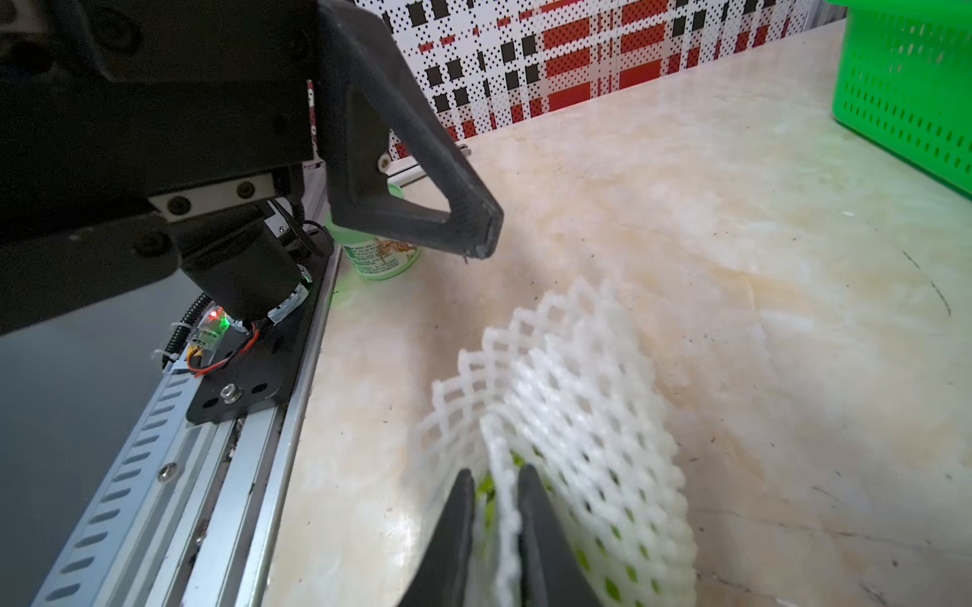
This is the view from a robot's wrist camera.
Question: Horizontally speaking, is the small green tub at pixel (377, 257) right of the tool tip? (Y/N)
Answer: N.

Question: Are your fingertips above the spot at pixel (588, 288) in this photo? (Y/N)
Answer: N.

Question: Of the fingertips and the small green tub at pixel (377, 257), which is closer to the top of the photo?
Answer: The small green tub at pixel (377, 257).

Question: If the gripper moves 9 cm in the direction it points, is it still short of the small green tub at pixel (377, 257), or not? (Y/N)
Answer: Y.

